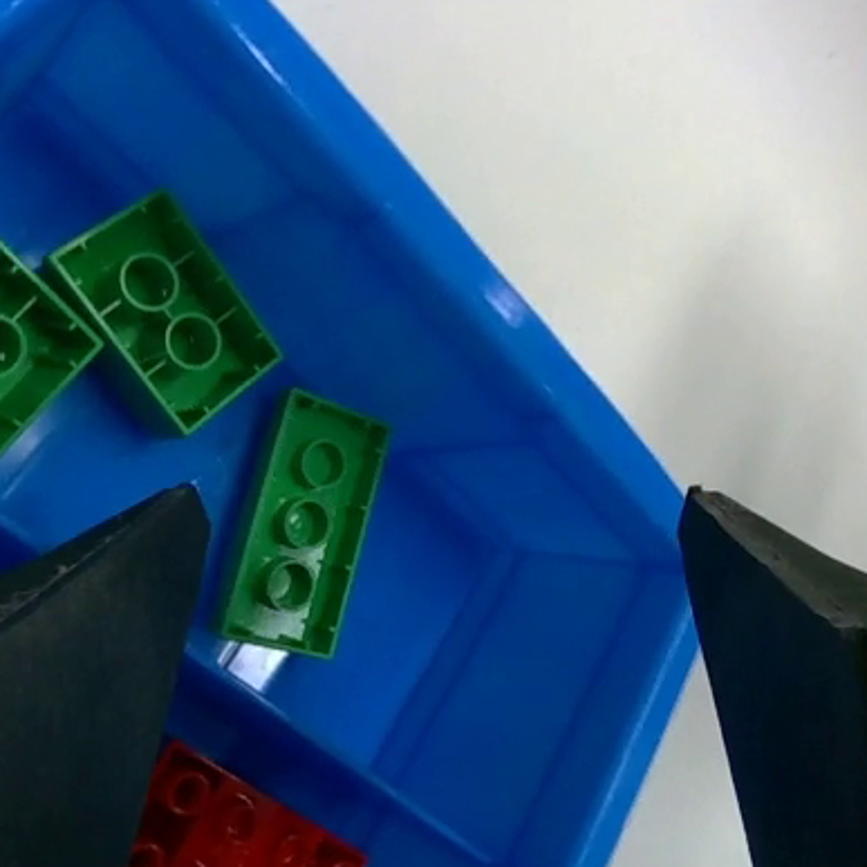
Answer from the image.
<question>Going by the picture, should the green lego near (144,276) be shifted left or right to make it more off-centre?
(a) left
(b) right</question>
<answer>(a) left</answer>
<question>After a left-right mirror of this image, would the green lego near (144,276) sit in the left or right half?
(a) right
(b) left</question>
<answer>(a) right</answer>
